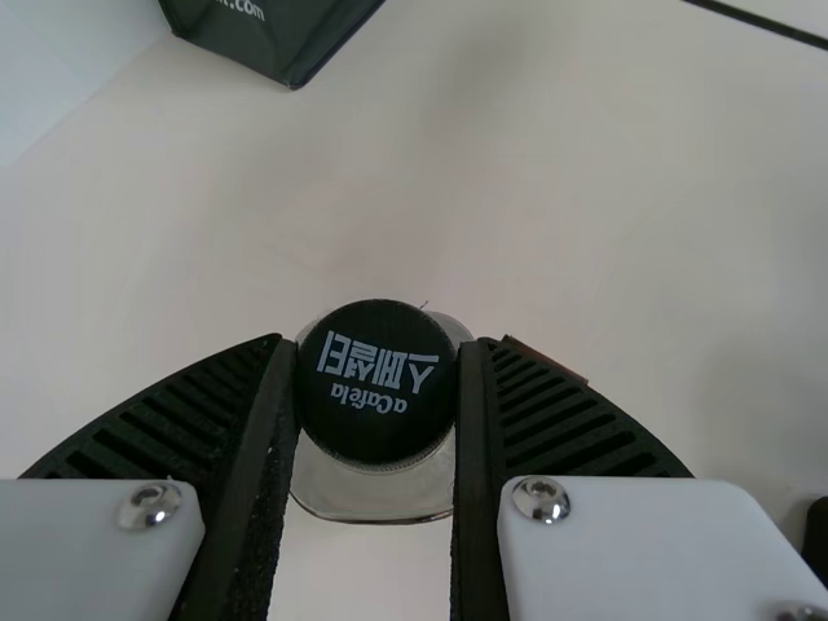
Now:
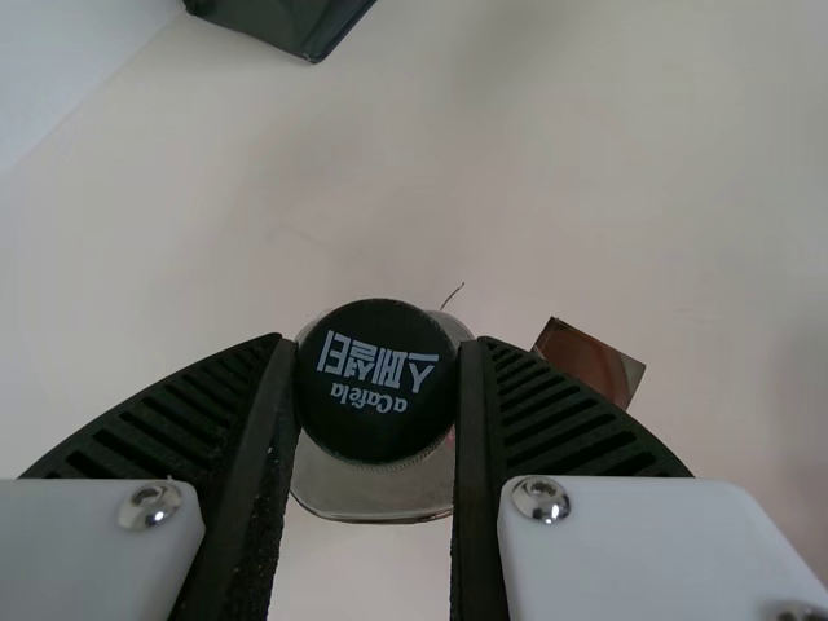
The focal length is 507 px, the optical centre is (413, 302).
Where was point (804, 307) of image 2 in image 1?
[729, 329]
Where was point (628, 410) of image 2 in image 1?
hidden
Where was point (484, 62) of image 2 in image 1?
[453, 96]
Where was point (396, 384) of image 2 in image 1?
moved
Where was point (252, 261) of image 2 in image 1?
[230, 275]
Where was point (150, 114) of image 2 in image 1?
[135, 130]
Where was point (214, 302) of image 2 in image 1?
[192, 312]
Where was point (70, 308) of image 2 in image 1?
[51, 314]
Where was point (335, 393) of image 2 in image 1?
moved
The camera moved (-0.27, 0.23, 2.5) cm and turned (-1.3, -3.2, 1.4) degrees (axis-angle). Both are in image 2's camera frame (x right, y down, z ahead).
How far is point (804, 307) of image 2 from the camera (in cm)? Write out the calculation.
Same point in image 1: (729, 329)
Lens distortion: small
With the camera's turn undone = (729, 329) rotated by (1.3, 3.2, -1.4) degrees = (770, 310)
Shift in x = 770 - 804 = -34 px
Pixels from centre = 770 - 413 = 357 px
Depth = (focal length · move right - pixels from centre · move ahead) / shift = (507 · (-0.27) - 357 · 2.5) / (-34) = (-136.89 - 892.5) / (-34) = -1029.39 / (-34) = 30.3 cm
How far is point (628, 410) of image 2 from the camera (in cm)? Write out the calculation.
Same point in image 1: hidden, so can't triangulate
Depth by eye ≈ 27.5 cm
